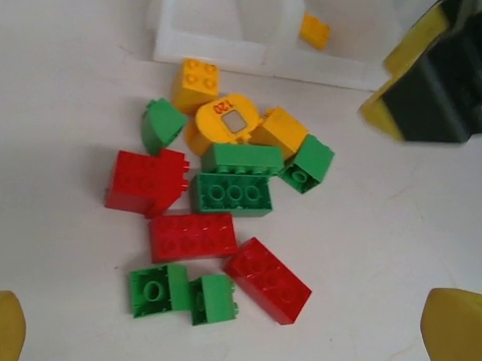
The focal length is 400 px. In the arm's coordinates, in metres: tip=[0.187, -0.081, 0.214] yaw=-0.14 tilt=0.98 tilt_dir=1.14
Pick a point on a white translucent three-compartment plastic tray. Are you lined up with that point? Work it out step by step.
White translucent three-compartment plastic tray: pixel (230, 57)
Where the gripper would land if it went straight down: (102, 346)
Gap right in the picture ~ 0.083 m
Gap up in the picture ~ 0.242 m
Picture right, in the arm's axes = (cos(yaw), sin(yaw)) = (cos(-0.14), sin(-0.14)) = (0.990, -0.140)
Picture up, in the arm's axes = (-sin(yaw), cos(yaw)) = (0.140, 0.990)
Move = gap right * picture right + gap up * picture up = 0.083 * (0.990, -0.140) + 0.242 * (0.140, 0.990) = (0.116, 0.228) m
Goal = tip + move = (0.187, -0.081) + (0.116, 0.228) = (0.303, 0.147) m
Distance to move = sqrt(0.116**2 + 0.228**2) = 0.256 m
Lined up (within 0.02 m)? 0.256 >= 0.02, so no
